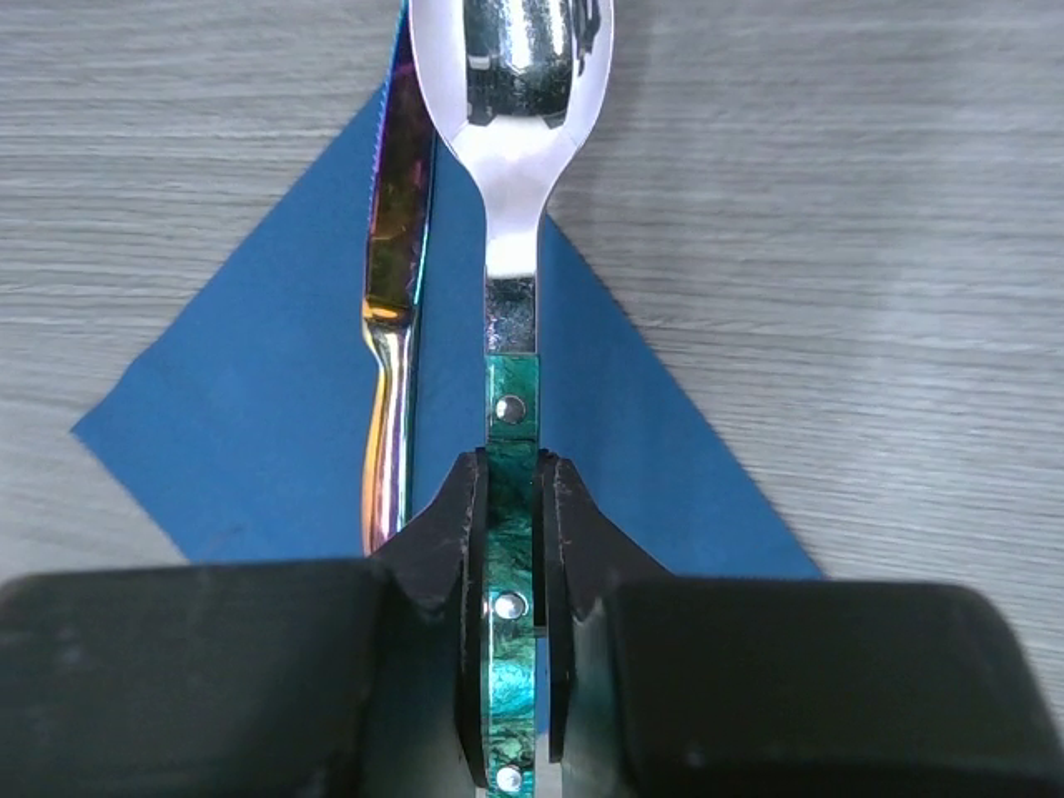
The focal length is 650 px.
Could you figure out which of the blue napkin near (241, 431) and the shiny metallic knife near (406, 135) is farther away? the blue napkin
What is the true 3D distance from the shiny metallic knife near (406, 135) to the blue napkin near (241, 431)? 122 millimeters
